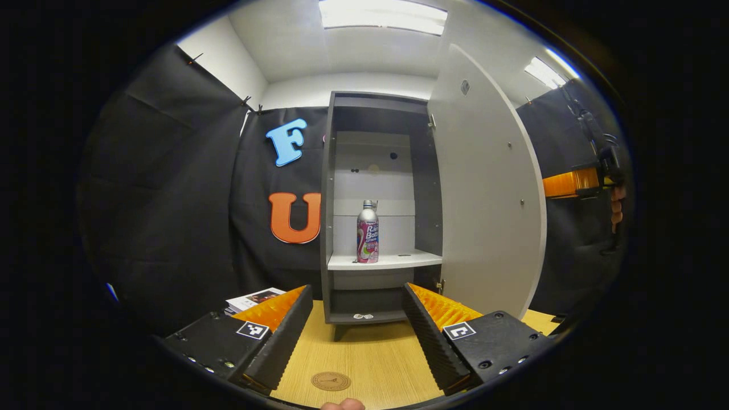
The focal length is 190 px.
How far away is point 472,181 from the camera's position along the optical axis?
35.9cm

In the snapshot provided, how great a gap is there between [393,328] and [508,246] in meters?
0.530

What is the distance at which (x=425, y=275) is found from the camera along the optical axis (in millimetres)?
578

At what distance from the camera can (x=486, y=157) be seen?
304 mm

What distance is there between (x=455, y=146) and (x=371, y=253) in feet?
1.325

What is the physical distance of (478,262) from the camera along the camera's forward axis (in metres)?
0.321

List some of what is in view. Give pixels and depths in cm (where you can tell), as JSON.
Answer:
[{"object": "wooden table", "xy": [364, 352]}, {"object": "white shelf", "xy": [399, 261], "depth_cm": 46.8}]

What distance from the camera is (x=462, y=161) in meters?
0.395

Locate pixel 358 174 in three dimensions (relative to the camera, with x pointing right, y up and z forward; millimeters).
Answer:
(-20, 153, 747)

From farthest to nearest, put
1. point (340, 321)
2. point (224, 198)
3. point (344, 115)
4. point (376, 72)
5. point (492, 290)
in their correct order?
point (376, 72)
point (224, 198)
point (344, 115)
point (340, 321)
point (492, 290)

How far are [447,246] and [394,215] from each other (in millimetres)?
305

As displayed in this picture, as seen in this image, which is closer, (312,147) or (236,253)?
(236,253)

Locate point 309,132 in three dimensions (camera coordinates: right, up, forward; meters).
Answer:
(-0.335, 0.525, 1.011)

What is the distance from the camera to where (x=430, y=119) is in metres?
0.549

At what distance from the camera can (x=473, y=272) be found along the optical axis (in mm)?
329

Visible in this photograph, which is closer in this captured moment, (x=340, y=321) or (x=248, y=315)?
(x=248, y=315)

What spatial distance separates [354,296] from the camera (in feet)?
1.977

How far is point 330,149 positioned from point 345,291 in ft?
1.954
